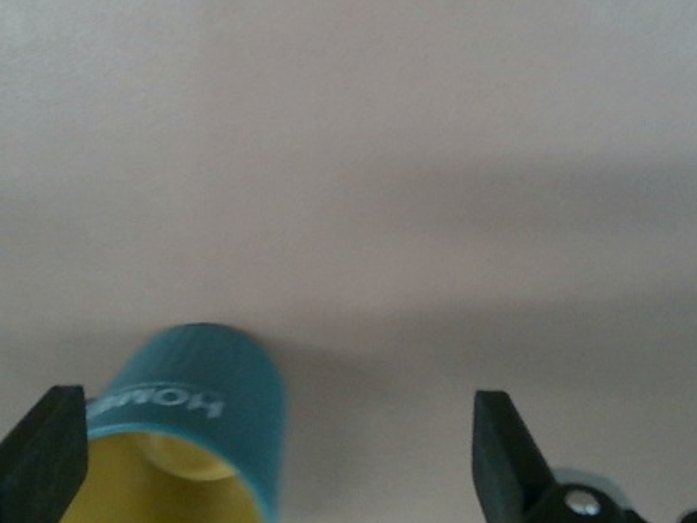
Query: To aim straight at the cup, how far up or down in the gripper's frame should the gripper travel?
Result: 10.0 cm down
Query: Given the gripper's current pointing direction, how far ahead of the fingertips is the cup?
Result: approx. 11.9 cm
Query: Would lining up on the cup mean heading right? Answer yes or no.
Result: no
